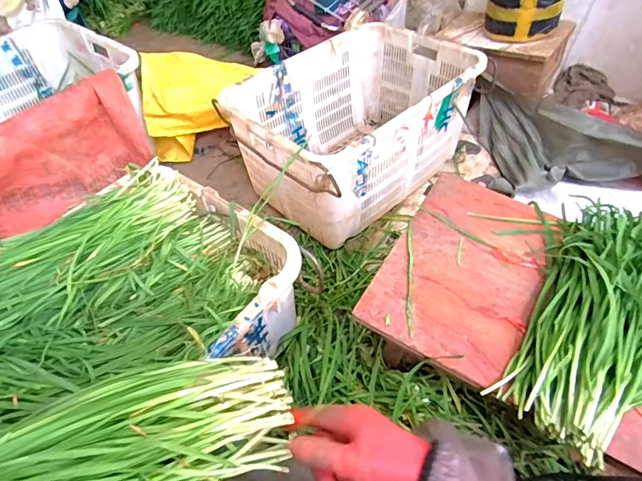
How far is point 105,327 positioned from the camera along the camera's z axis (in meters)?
0.661

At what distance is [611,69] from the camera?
180.5 cm

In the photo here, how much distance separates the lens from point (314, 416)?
1.292 feet

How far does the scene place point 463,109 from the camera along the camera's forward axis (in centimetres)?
126.0

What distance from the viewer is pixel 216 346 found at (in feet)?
1.986

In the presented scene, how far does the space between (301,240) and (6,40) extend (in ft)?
3.795

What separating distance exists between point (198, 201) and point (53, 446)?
598mm

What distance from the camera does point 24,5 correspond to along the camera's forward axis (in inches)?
55.19

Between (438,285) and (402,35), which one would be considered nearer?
(438,285)

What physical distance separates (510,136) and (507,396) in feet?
3.723

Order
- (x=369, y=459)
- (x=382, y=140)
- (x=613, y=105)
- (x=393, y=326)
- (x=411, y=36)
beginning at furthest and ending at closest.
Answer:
(x=613, y=105)
(x=411, y=36)
(x=382, y=140)
(x=393, y=326)
(x=369, y=459)

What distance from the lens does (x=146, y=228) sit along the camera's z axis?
762 mm

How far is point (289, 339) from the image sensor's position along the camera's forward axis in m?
0.866

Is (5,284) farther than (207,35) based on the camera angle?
No

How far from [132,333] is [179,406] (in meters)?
0.348

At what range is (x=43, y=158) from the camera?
1.062 m

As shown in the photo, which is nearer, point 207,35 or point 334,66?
point 334,66

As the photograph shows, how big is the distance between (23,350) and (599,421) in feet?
2.589

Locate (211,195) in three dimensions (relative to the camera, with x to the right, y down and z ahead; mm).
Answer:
(-225, -92, 850)

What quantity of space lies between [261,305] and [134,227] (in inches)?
11.51

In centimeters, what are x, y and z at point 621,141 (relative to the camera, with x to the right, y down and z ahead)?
(89.2, -29.3, 122.4)

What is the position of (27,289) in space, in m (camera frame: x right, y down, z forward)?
(-0.479, 0.081, 0.674)

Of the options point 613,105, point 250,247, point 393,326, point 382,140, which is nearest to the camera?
point 393,326
